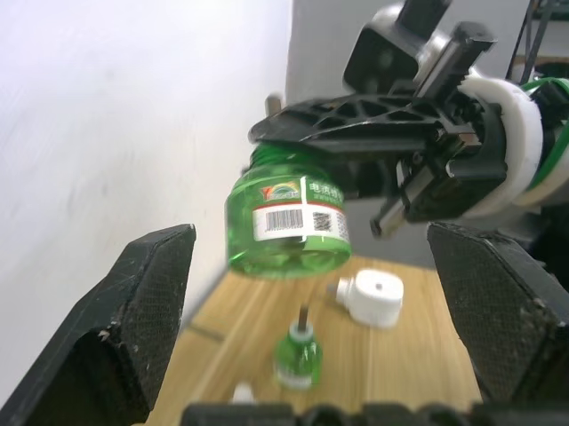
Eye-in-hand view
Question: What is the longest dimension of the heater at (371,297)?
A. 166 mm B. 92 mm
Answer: B

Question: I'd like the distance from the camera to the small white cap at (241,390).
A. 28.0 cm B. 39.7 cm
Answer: A

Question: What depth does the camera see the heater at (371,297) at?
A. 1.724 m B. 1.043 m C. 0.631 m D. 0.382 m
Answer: D

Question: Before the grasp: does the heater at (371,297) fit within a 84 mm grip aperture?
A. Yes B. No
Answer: A

